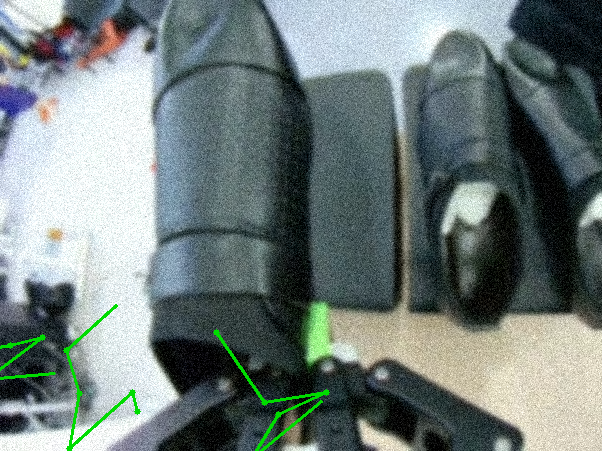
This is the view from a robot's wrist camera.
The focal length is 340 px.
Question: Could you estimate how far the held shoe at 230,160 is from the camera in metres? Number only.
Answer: 0.11

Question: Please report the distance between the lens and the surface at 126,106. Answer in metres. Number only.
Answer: 2.34

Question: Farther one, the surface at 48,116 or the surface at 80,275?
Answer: surface at 48,116

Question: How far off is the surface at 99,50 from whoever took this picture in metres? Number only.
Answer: 2.70

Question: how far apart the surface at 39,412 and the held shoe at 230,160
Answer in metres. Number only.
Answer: 2.89

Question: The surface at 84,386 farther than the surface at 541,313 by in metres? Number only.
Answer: 1.60

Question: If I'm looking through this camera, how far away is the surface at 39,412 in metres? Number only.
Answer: 1.73

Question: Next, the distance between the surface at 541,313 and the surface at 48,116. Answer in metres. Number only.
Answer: 4.60

